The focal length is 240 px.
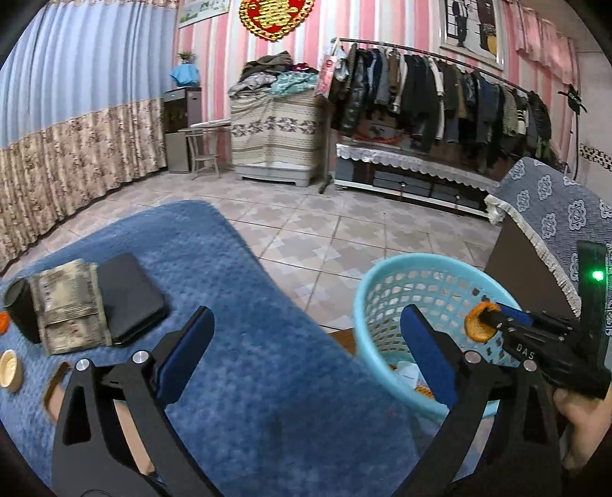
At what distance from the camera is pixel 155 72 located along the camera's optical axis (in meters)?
1.795

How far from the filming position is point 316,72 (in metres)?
1.681

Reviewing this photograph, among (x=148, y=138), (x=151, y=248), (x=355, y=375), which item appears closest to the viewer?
(x=355, y=375)

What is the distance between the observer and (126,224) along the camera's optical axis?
0.329m

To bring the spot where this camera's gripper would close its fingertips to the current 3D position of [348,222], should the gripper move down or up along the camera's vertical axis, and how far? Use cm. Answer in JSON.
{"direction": "up", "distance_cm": 16.5}

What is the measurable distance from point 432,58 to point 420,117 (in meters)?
0.571

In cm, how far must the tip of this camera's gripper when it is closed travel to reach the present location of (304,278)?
89.5

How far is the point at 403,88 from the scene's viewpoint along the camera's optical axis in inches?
51.61

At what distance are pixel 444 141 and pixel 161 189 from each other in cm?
249.4

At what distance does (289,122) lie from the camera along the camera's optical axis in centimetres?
172.6

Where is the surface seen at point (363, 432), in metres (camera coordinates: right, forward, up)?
(0.042, 0.128, -0.138)

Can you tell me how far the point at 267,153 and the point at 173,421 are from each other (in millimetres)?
2012

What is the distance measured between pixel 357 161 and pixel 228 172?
136.3 centimetres

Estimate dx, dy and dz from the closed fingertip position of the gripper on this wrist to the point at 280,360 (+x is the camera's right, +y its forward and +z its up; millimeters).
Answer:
(-21, 51, -64)

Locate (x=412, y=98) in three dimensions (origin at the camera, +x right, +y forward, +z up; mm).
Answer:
(752, 1324, 1022)

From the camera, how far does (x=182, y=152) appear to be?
2.312 m

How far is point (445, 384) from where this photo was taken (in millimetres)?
60

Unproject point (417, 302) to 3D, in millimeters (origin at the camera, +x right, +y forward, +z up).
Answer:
(177, 339, -95)

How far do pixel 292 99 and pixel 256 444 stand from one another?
195.9 centimetres

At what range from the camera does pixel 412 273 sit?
12.36 inches

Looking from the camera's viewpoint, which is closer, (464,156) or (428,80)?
(428,80)

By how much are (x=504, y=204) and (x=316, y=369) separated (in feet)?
2.777

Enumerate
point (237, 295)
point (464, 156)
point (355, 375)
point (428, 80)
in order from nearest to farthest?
point (355, 375)
point (237, 295)
point (428, 80)
point (464, 156)

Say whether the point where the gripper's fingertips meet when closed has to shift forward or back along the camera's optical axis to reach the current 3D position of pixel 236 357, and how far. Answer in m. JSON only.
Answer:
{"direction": "forward", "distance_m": 0.048}

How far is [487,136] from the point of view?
1.252 meters

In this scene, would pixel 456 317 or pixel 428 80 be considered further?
pixel 428 80

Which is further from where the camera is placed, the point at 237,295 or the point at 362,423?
the point at 237,295
